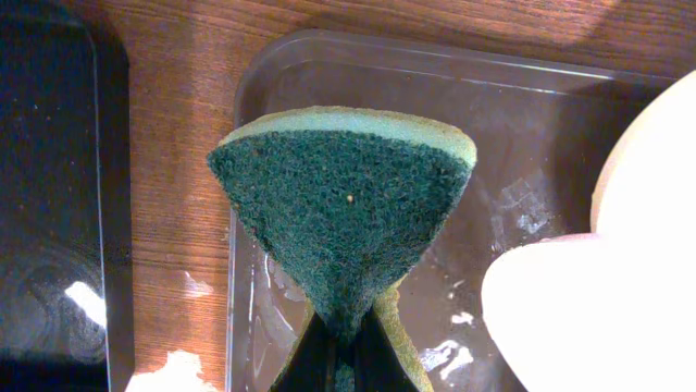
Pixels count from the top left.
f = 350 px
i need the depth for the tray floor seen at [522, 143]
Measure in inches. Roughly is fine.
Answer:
Estimated at 9 in.
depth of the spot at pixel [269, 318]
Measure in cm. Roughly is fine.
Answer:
Around 26 cm.
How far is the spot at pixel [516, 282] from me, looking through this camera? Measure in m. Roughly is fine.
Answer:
The camera is 0.23 m from the spot at pixel [516, 282].
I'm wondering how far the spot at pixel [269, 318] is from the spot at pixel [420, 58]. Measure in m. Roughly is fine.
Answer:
It's about 0.21 m.
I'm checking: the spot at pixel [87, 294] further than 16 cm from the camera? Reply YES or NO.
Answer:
YES.
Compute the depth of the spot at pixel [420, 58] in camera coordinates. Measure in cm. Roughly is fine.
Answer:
About 21 cm from the camera.
